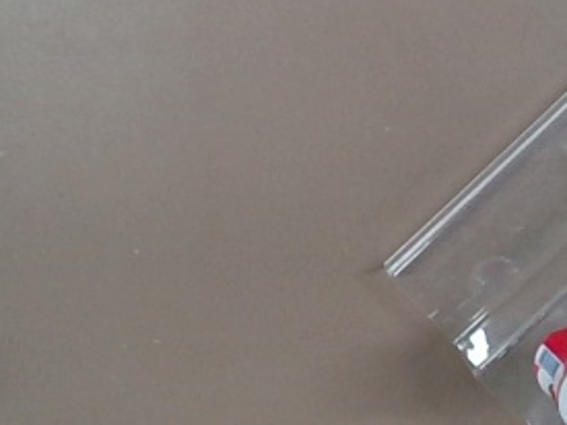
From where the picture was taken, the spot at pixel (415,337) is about 61.7 cm away.
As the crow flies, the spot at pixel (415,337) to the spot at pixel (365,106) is 17.8 cm.
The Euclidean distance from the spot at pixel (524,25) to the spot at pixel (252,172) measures 22.7 cm.
